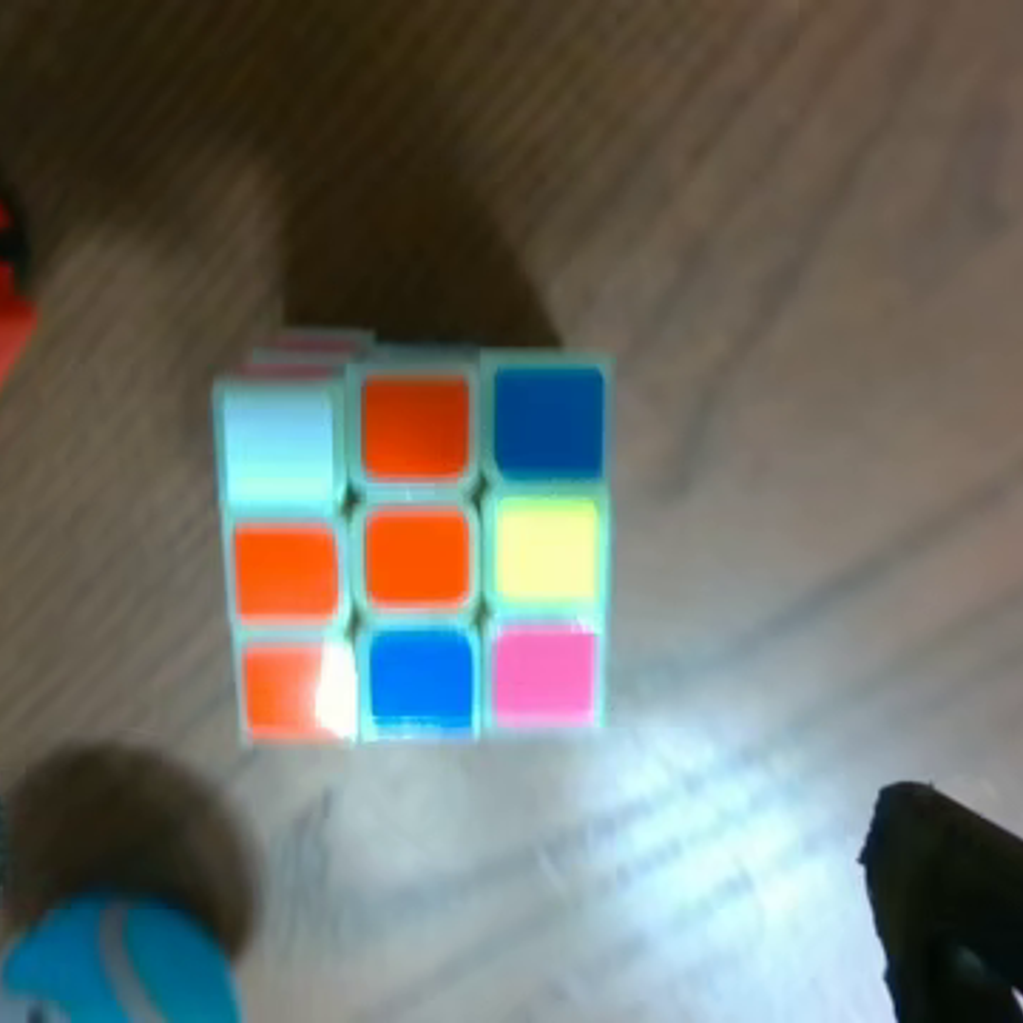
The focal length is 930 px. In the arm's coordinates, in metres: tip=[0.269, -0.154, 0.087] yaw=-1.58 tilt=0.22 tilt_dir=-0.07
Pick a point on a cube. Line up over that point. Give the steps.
Cube: pixel (413, 549)
Where the gripper would land: (422, 685)
Gap right in the picture ≈ -0.001 m
Gap up in the picture ≈ 0.021 m
Picture right, in the arm's axes = (cos(yaw), sin(yaw)) = (cos(-1.58), sin(-1.58)) = (-0.009, -1.000)
Picture up, in the arm's axes = (-sin(yaw), cos(yaw)) = (1.000, -0.009)
Move = gap right · picture right + gap up · picture up = -0.001 · (-0.009, -1.000) + 0.021 · (1.000, -0.009) = (0.021, 0.001) m
Goal = tip + move = (0.269, -0.154) + (0.021, 0.001) = (0.290, -0.153) m
Distance to move = √(0.021² + 0.001²) = 0.021 m
Lined up to begin with (within 0.02 m)? 0.021 ≥ 0.02, so no
